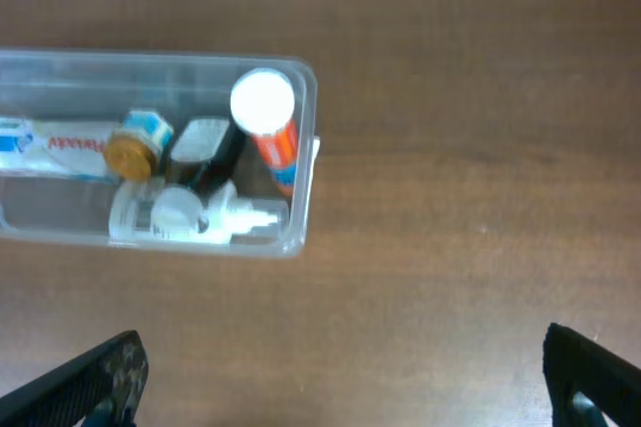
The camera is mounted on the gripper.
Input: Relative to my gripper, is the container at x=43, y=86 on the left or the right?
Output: Going by the photo, left.
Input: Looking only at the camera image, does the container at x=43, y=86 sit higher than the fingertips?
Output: Yes.
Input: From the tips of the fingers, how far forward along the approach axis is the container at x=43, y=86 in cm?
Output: 24.7 cm or so.
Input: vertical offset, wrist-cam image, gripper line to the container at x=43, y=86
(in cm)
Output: Estimate: 3.5 cm up.
